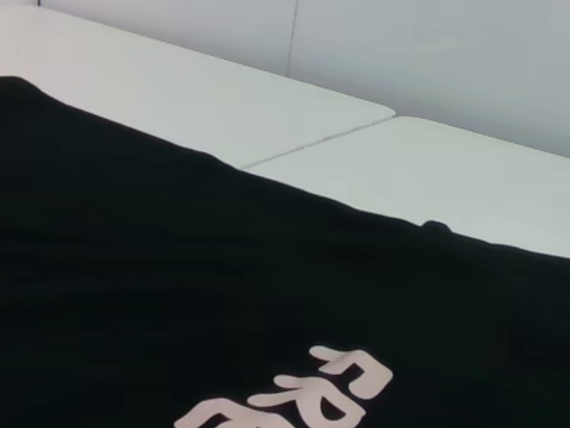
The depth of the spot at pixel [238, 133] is 74.7 cm.
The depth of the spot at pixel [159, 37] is 104.1 cm.
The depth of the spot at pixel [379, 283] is 49.0 cm.
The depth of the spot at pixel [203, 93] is 85.1 cm.
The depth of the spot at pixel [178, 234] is 52.6 cm.
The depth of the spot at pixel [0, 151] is 61.1 cm.
